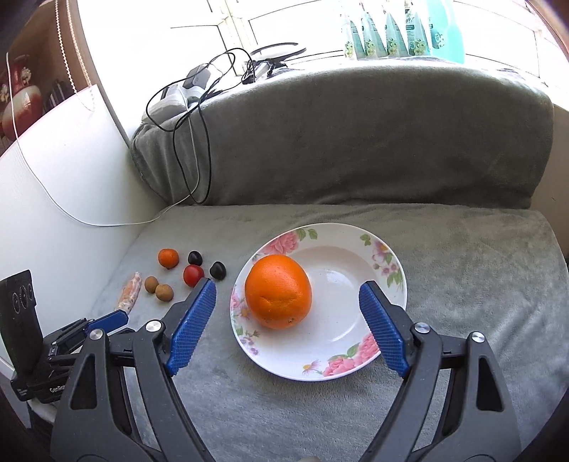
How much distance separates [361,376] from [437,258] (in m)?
0.155

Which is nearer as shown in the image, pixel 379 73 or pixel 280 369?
pixel 280 369

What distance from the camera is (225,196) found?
0.427 meters

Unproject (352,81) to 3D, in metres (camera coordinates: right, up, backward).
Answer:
(0.080, 0.170, -0.211)

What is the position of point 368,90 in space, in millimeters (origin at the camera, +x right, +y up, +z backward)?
(99, 160, -213)

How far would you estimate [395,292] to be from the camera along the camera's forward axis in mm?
178

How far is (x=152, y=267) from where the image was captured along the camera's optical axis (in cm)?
34.7

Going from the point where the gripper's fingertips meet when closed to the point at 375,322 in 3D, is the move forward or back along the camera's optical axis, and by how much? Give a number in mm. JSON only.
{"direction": "back", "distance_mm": 42}

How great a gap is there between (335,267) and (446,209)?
0.187 m

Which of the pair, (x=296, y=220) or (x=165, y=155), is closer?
(x=296, y=220)

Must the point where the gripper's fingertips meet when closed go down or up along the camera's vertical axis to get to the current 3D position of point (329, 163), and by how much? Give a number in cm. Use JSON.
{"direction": "up", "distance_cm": 12.5}

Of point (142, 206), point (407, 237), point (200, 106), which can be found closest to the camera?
point (407, 237)

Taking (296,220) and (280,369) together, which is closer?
(280,369)

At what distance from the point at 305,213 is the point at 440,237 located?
0.196 metres

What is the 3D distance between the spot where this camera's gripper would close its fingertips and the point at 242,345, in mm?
100

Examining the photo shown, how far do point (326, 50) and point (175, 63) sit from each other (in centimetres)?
60.0

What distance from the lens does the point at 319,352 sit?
0.563 ft

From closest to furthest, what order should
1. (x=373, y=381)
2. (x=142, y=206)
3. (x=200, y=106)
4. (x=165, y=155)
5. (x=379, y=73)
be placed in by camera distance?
1. (x=373, y=381)
2. (x=379, y=73)
3. (x=200, y=106)
4. (x=165, y=155)
5. (x=142, y=206)

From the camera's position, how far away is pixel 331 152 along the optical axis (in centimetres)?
29.1

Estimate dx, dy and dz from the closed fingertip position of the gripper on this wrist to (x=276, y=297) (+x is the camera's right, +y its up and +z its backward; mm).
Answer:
(-9, -24, -46)

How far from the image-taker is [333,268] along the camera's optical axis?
24.3 cm

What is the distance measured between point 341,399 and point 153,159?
1.695 ft

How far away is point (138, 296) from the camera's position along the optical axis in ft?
0.987

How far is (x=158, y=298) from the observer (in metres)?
0.289

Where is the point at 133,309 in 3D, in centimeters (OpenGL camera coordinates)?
(-25.5, -14.3, -28.3)

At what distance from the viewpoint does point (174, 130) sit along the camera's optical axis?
32.2cm

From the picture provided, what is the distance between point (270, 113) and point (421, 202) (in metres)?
0.254
